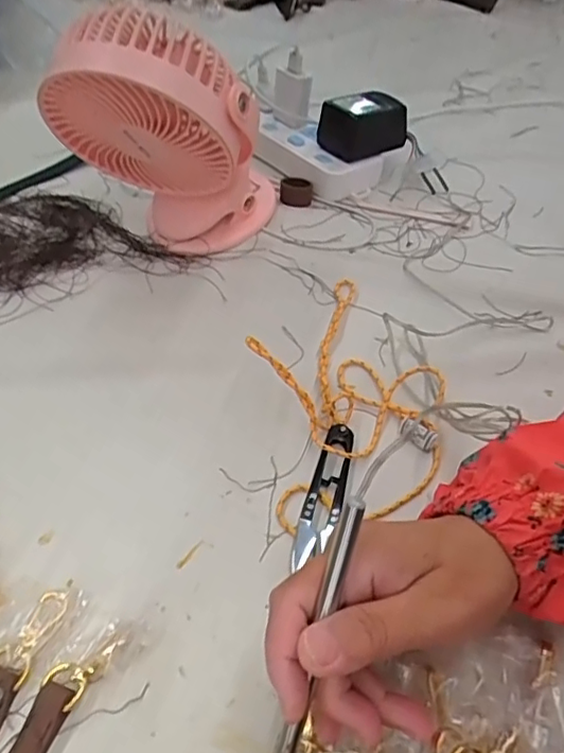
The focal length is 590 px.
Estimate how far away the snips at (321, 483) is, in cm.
35.9
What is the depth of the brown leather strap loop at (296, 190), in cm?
55.0
